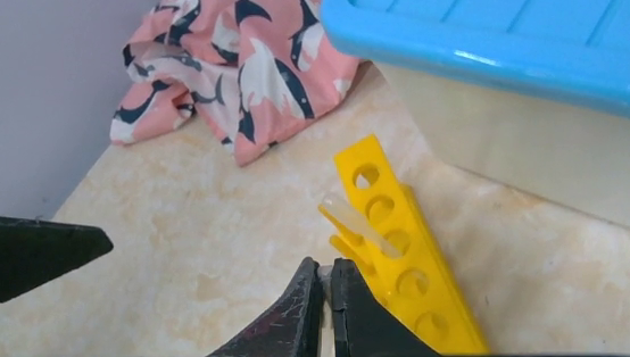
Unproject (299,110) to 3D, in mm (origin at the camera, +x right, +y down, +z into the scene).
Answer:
(-16, -74, 545)

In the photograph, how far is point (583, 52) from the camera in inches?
8.77

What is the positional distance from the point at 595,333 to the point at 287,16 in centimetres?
45.1

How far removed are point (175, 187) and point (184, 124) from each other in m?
0.10

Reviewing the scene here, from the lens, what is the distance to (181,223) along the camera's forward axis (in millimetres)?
574

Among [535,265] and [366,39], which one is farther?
[535,265]

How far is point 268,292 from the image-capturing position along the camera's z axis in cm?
46.7

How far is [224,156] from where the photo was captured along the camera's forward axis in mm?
598

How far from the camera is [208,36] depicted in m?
0.62

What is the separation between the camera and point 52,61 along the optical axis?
688 millimetres

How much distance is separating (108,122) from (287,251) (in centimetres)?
42.7

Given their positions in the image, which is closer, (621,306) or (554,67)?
(554,67)

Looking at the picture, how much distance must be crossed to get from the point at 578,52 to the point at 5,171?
0.71m

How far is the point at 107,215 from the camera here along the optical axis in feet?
2.12

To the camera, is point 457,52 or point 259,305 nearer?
point 457,52

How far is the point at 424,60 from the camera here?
276mm

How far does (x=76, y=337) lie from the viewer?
55.7 centimetres

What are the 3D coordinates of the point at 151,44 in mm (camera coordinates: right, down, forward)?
(-197, -162, 617)

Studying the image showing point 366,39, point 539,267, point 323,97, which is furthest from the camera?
point 323,97

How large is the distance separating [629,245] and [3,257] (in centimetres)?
37.8

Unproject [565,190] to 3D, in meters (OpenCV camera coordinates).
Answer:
(0.183, 0.009, 0.346)

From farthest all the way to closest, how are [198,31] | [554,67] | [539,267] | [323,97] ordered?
[198,31]
[323,97]
[539,267]
[554,67]

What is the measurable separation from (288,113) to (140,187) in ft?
0.76
